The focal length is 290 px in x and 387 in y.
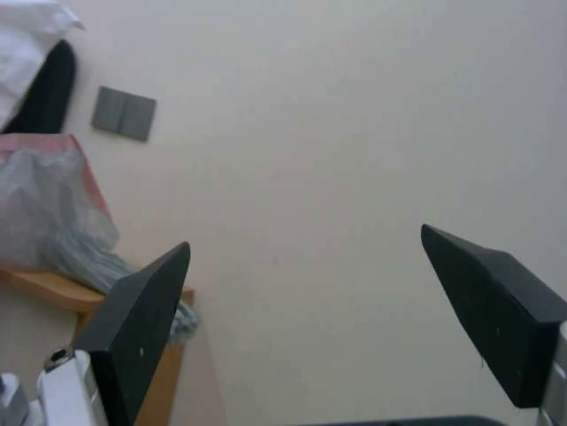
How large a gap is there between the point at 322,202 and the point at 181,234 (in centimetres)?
35.6

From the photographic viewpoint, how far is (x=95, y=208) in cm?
51.1

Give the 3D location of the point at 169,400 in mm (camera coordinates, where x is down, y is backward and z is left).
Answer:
(326, -663, 266)

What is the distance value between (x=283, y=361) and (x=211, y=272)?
0.233 metres

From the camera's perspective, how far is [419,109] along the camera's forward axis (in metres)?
0.676

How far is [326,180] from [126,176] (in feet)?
1.729

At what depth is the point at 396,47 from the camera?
0.695 metres

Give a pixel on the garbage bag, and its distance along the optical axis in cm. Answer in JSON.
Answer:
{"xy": [54, 206], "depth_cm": 43.1}

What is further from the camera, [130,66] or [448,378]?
[130,66]

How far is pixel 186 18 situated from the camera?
2.566 feet

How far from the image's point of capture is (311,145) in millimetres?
703

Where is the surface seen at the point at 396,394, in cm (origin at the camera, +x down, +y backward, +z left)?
(29.7, -62.8, -24.5)

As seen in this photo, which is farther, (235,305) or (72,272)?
(235,305)

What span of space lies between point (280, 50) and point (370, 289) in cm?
49.5

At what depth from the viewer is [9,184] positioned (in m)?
0.387

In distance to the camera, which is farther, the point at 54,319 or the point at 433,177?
the point at 433,177

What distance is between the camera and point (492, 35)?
66.2 cm

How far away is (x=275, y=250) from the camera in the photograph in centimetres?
68.9
